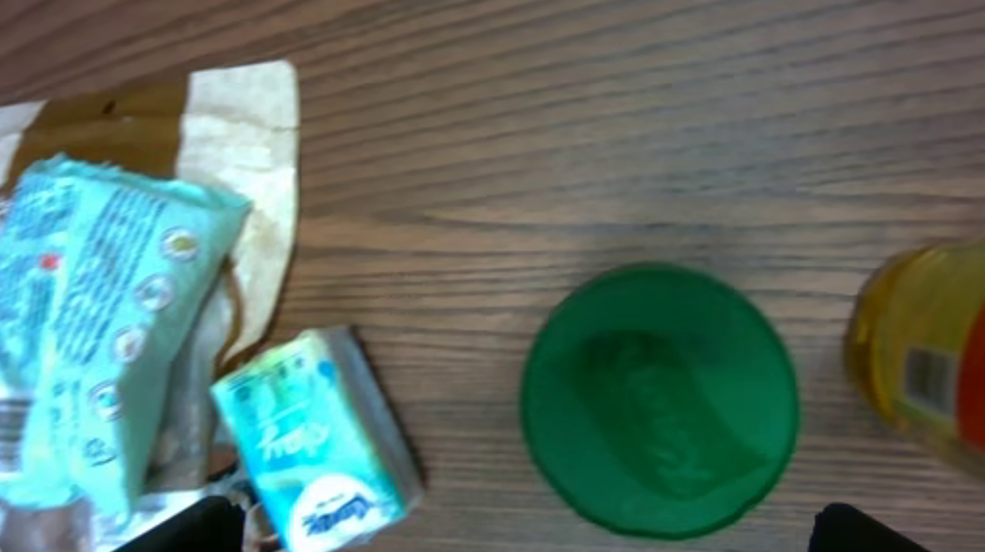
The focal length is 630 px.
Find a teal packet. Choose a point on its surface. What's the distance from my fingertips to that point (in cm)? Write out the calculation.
Where the fingertips would meet: pixel (541, 533), depth ≈ 9.5 cm
Teal packet: pixel (302, 402), depth ≈ 22.2 cm
Forward = object depth - fingertip depth = 22.2 - 9.5 = 12.7 cm
Right of the fingertips ≈ -8.5 cm
Down from the fingertips ≈ 0.0 cm
Total distance = √(forward² + right² + down²) = √(12.7² + (-8.5)² + 0.0²) = 15.3 cm
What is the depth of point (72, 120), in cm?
25.0
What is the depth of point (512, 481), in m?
0.239
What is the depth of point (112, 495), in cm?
20.4
